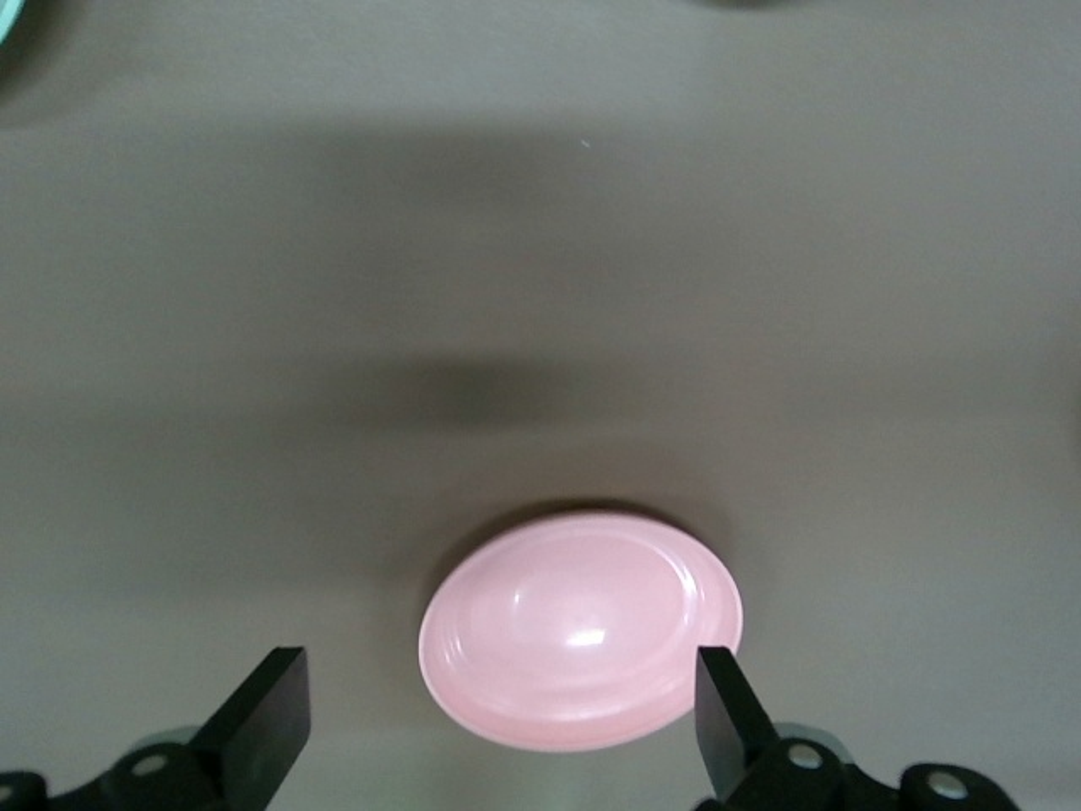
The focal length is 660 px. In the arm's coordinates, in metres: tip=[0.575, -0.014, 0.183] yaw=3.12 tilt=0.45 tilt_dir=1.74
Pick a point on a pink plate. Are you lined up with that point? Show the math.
Pink plate: pixel (561, 637)
Where the gripper would land: (486, 348)
Gap right in the image ~ 0.034 m
Gap up in the image ~ -0.203 m
Image right, in the arm's axes = (cos(yaw), sin(yaw)) = (cos(3.12), sin(3.12)) = (-1.000, 0.022)
Image up, in the arm's axes = (-sin(yaw), cos(yaw)) = (-0.022, -1.000)
Move = gap right * image right + gap up * image up = 0.034 * (-1.000, 0.022) + (-0.203) * (-0.022, -1.000) = (-0.030, 0.204) m
Target = tip + move = (0.575, -0.014) + (-0.030, 0.204) = (0.545, 0.190) m
Length of the move = sqrt((-0.030)**2 + 0.204**2) = 0.206 m
Lined up (within 0.02 m)? 0.206 >= 0.02, so no
